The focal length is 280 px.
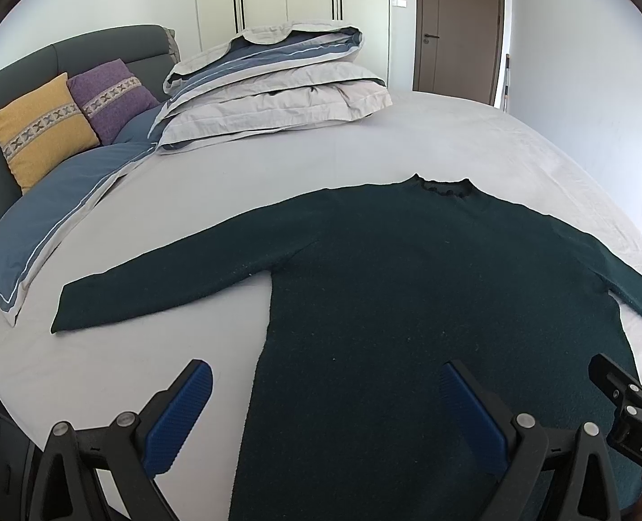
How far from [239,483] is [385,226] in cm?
32.6

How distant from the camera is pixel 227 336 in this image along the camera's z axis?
25.8cm

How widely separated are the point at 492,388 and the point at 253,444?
207 millimetres

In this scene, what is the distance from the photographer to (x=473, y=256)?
0.308m

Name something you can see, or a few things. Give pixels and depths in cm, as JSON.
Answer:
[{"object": "bed", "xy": [414, 131], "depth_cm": 67.5}, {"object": "dark green sweater", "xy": [414, 293], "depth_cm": 27.4}]

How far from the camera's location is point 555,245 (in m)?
0.310

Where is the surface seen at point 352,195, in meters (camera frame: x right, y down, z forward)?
(0.047, -0.098, 0.408)

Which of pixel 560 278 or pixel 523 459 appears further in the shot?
pixel 560 278

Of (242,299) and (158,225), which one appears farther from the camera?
(158,225)

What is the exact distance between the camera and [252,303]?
0.288 meters

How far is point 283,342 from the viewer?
0.241 m

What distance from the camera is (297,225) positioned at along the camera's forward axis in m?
0.364

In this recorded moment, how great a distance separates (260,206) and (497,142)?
0.730m

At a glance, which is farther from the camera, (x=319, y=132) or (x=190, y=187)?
(x=319, y=132)

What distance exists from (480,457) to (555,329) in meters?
0.263

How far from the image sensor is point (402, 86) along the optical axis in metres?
2.258

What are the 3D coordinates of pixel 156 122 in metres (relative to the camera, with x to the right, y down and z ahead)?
(-0.533, -0.459, 0.701)

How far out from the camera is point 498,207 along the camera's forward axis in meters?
0.393
